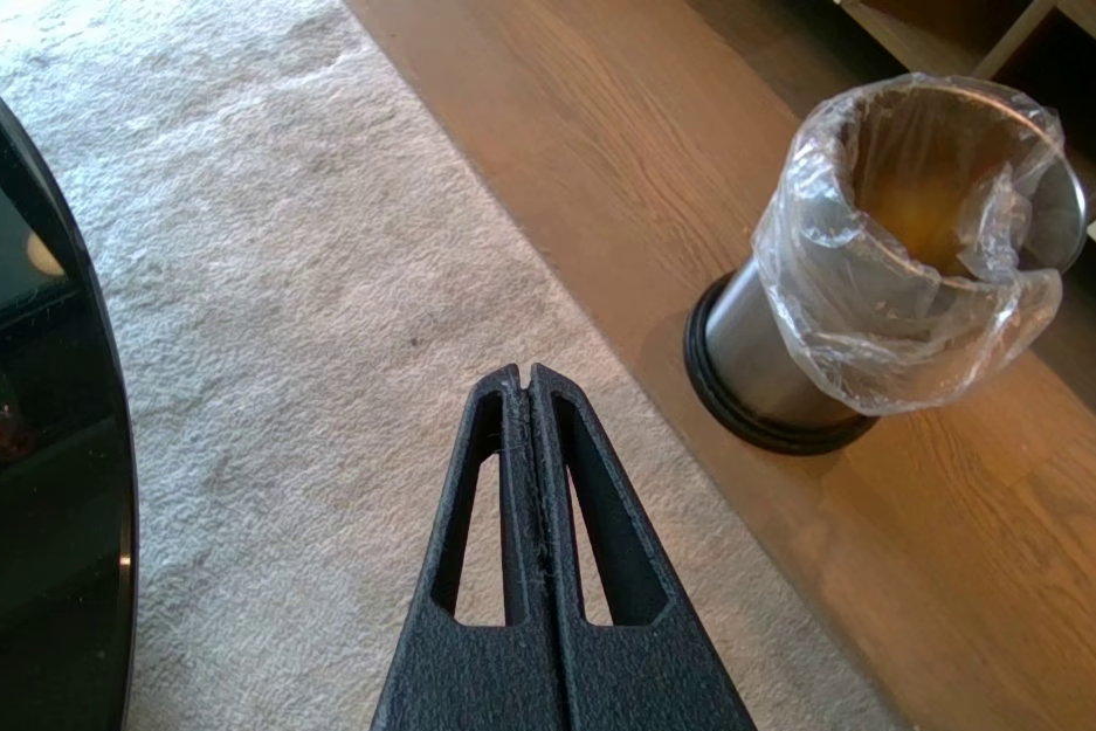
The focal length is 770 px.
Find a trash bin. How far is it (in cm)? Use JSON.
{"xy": [893, 294], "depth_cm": 54.0}
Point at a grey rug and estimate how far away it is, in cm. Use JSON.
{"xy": [325, 278], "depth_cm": 85.6}
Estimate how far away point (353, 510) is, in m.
0.76
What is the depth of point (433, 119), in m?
0.95
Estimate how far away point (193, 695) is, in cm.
69.2
